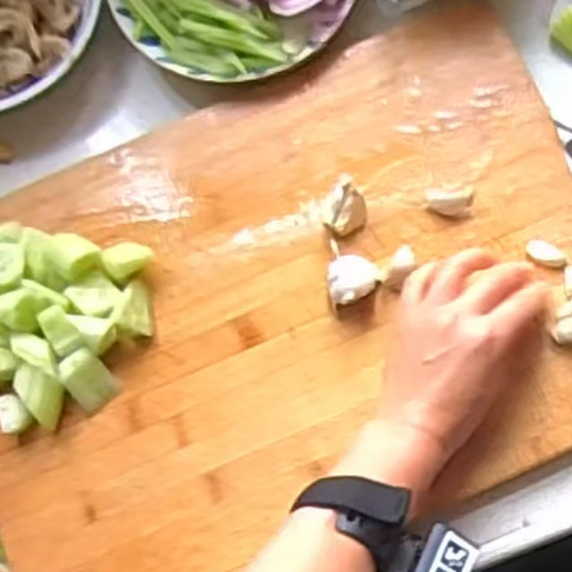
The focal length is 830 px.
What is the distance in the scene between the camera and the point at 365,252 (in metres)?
0.563

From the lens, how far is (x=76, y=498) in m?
0.551

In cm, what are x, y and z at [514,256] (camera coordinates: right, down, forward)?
(15.1, -2.0, 54.0)

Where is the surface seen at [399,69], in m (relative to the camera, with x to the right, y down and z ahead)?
(0.080, -0.145, 0.589)

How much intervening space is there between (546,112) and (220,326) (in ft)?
0.865

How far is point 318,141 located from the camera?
1.922 ft

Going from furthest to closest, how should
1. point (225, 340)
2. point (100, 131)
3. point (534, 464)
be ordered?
point (100, 131) → point (225, 340) → point (534, 464)

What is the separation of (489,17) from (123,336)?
33.0 cm

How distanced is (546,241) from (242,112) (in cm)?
22.3

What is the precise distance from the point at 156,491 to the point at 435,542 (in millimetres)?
200

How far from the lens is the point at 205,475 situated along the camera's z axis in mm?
548

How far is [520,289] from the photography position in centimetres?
49.8

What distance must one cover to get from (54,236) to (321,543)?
29.4 cm

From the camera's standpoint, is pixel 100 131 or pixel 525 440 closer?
pixel 525 440

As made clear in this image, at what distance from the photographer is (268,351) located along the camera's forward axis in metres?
0.551

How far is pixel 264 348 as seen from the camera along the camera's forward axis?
553mm

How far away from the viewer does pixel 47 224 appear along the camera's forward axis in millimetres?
608

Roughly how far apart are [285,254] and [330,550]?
0.781 feet

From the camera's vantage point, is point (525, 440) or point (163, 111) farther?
point (163, 111)

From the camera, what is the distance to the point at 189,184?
597 millimetres

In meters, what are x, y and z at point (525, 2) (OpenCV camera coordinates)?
(0.170, -0.197, 0.598)

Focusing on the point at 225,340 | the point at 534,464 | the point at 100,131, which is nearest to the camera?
the point at 534,464

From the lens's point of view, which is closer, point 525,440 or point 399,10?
point 525,440
